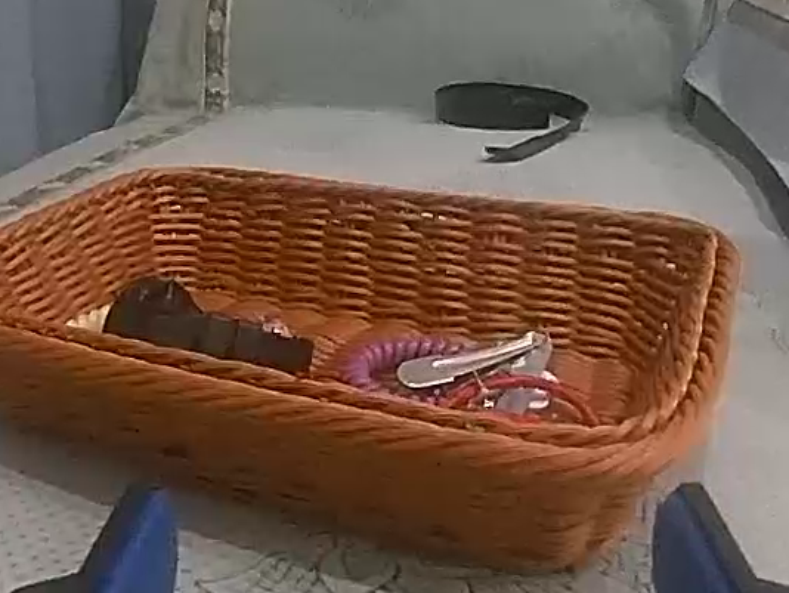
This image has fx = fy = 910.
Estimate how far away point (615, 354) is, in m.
0.371
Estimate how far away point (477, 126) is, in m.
1.046
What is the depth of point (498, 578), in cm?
25.8
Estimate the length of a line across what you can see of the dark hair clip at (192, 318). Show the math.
True size: about 6.9 cm
Opposite edges: (112, 301), (315, 346)
Size in the image = sqrt((315 - 112)^2 + (346 - 301)^2) = 208 px
